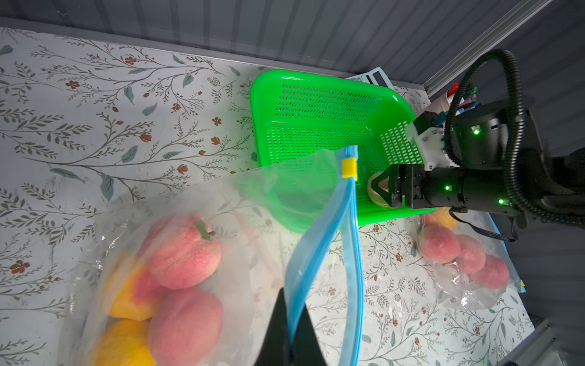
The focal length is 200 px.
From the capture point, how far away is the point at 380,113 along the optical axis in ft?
1.59

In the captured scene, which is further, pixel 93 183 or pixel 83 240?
pixel 93 183

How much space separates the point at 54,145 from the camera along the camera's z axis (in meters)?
0.28

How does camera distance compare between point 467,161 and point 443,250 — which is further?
point 443,250

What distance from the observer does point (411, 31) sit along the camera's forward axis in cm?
52.9

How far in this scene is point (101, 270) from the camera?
10.18 inches

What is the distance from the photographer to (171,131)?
34.8 cm

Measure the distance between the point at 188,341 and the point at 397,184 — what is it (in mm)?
318

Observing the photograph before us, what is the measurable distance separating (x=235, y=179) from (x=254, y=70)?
26.6cm

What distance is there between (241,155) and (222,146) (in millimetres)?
36

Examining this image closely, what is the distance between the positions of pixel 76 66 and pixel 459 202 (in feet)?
1.96

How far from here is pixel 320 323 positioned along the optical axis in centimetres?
33.9

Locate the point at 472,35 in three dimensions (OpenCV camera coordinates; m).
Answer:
(0.519, -0.398, 0.589)

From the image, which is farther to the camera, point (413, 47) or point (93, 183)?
point (413, 47)

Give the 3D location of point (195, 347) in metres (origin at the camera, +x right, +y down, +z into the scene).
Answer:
(-0.090, 0.143, 0.190)

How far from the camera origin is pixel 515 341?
1.610 ft

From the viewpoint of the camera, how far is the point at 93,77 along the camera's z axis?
0.33 metres
